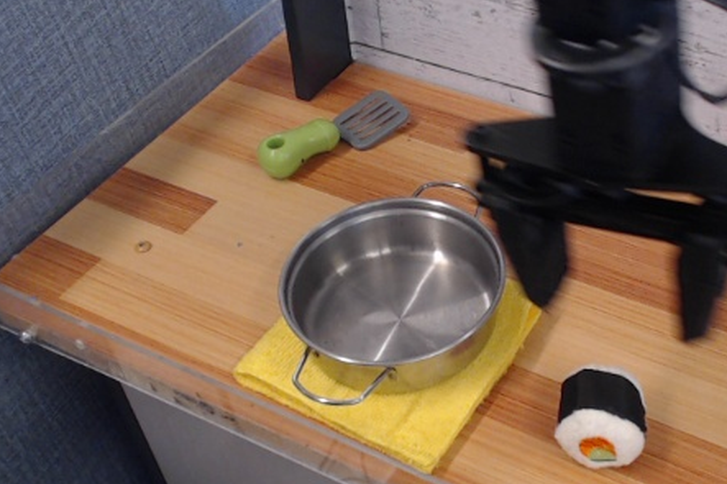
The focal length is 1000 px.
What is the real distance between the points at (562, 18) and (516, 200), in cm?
7.3
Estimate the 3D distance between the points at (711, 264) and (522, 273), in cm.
7.1
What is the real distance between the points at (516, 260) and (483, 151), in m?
0.041
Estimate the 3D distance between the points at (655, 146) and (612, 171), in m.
0.016
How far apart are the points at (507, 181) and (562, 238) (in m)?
0.041
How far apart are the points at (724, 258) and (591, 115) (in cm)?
6.1
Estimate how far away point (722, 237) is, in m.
0.301
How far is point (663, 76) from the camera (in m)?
0.301
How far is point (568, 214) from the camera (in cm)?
33.4
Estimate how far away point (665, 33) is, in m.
0.276
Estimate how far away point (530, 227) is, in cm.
33.6
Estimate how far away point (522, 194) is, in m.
0.335
